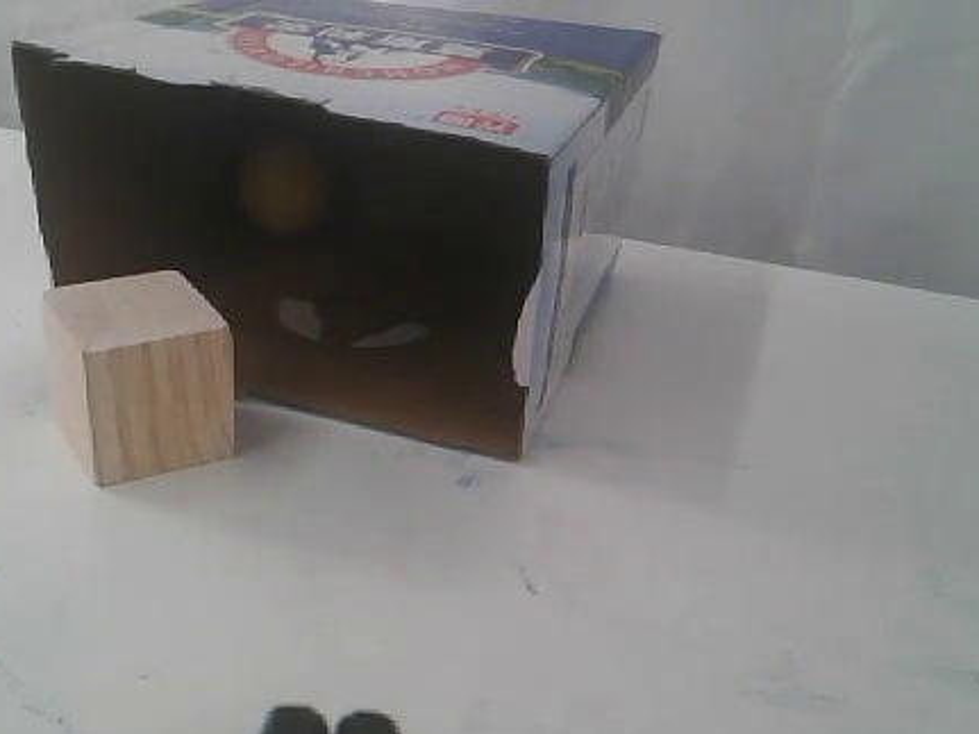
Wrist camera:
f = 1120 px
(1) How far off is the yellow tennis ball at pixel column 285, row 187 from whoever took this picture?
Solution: approximately 45.3 centimetres
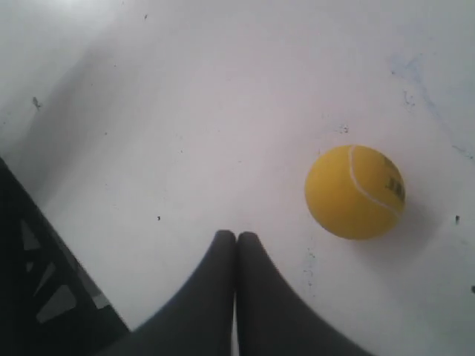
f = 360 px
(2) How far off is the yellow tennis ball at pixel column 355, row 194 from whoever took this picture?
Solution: approximately 20.4 centimetres
